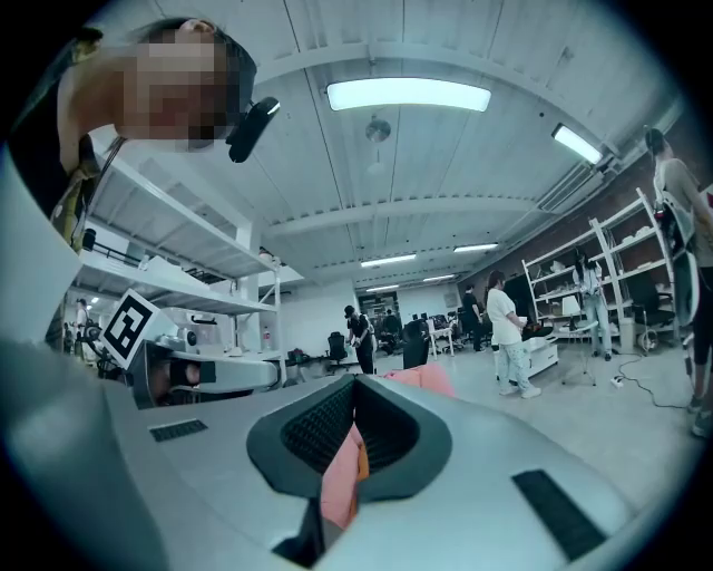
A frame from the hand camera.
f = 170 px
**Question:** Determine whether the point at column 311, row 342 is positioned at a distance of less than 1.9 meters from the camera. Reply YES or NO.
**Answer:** NO

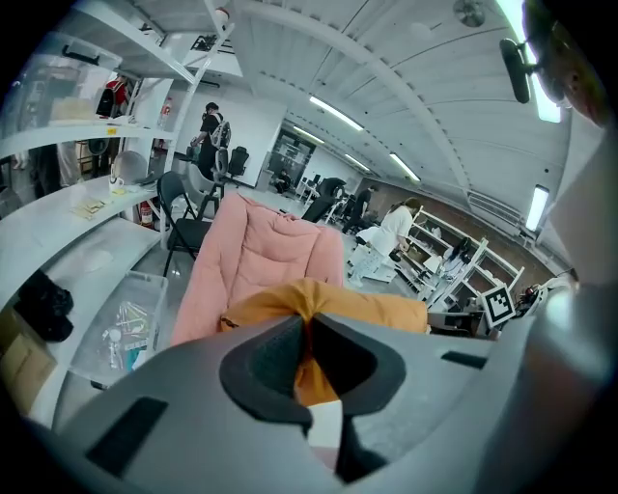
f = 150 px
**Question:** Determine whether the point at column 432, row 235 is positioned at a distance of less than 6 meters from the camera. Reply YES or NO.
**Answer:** YES

